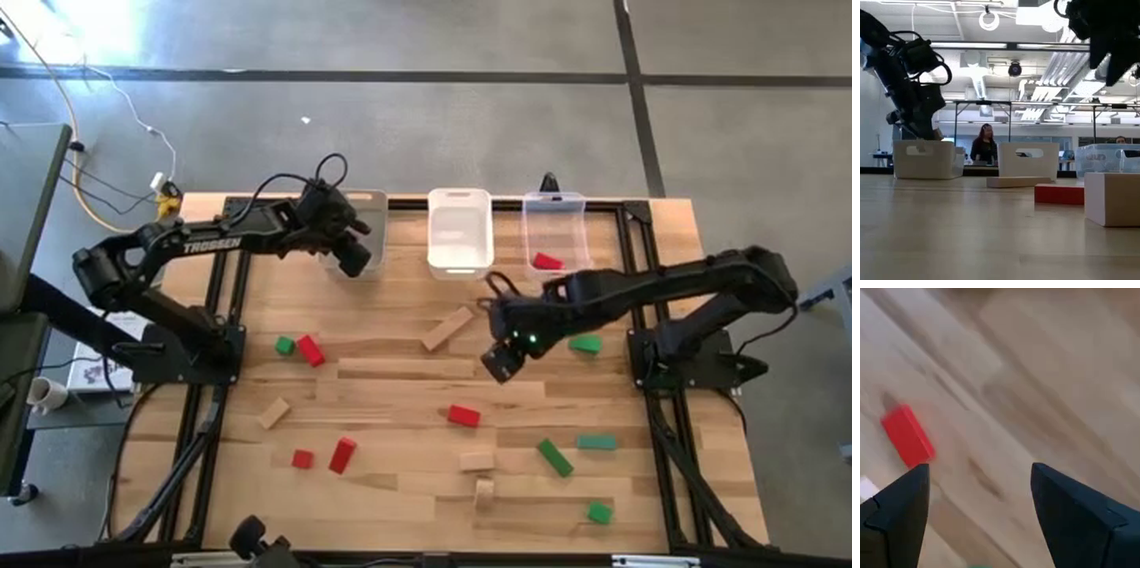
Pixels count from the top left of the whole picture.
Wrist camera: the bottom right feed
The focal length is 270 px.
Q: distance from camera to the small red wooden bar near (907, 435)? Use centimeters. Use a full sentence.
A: The small red wooden bar near (907, 435) is at a depth of 26.1 centimeters.
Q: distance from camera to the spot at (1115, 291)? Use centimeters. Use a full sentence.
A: The spot at (1115, 291) is at a depth of 23.5 centimeters.
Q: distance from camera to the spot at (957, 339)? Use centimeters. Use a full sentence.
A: The spot at (957, 339) is at a depth of 25.2 centimeters.
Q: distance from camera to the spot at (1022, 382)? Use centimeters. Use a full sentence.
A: The spot at (1022, 382) is at a depth of 25.2 centimeters.
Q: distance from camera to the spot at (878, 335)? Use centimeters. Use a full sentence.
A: The spot at (878, 335) is at a depth of 26.0 centimeters.
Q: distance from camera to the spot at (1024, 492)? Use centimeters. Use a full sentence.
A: The spot at (1024, 492) is at a depth of 26.6 centimeters.
